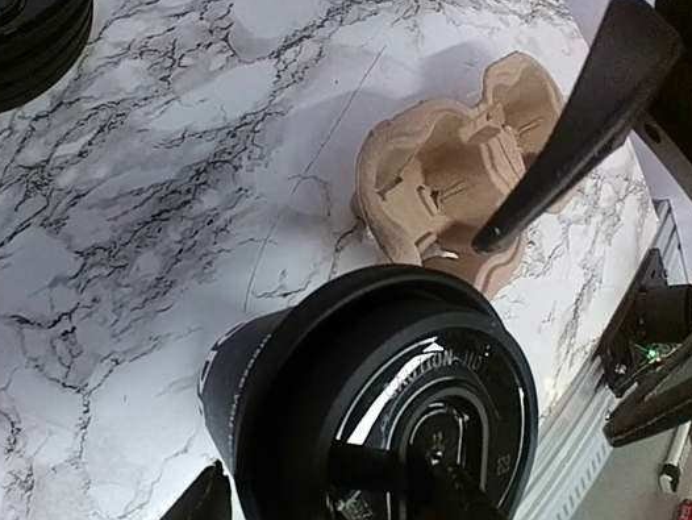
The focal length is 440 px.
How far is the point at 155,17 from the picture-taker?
189 mm

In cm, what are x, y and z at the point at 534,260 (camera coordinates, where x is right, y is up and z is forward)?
(14.1, 0.0, 31.3)

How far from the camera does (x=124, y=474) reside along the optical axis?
0.530 feet

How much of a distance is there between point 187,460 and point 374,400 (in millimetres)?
134

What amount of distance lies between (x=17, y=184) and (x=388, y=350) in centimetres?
16.9

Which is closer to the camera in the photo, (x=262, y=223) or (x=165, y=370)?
(x=165, y=370)

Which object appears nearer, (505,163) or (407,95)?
(505,163)

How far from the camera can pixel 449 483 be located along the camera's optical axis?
0.269 feet

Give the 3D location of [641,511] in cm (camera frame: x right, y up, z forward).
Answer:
(37.6, -31.6, 41.5)

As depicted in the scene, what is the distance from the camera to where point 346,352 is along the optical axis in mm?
89

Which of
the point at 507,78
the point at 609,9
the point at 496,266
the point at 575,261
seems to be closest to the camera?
the point at 609,9

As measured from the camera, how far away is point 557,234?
1.097 ft

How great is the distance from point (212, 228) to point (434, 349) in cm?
13.4

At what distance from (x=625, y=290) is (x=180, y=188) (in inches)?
16.62

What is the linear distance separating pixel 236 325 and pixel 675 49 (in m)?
0.191

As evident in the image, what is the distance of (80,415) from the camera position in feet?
0.513

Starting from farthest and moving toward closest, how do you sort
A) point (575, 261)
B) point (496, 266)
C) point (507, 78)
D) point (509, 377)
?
point (575, 261) → point (507, 78) → point (496, 266) → point (509, 377)

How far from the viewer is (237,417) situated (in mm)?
87

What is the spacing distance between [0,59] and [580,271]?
0.408 m

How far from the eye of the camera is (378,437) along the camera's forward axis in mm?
87

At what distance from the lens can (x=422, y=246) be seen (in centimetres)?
25.2

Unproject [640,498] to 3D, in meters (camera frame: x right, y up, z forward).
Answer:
(0.363, -0.290, 0.410)

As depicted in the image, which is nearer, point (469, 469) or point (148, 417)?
point (469, 469)
